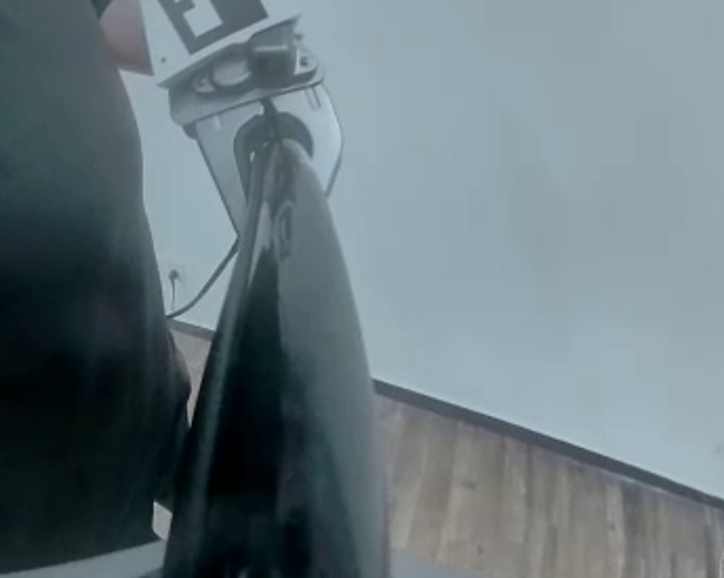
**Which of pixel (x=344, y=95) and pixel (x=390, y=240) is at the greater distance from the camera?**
Pixel (x=390, y=240)

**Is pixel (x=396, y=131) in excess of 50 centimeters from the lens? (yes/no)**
Yes

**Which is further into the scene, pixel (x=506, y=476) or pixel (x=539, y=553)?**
Pixel (x=506, y=476)

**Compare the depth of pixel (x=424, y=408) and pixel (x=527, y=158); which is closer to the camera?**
Pixel (x=527, y=158)

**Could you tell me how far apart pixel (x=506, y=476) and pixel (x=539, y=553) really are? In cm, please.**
~27.8 centimeters

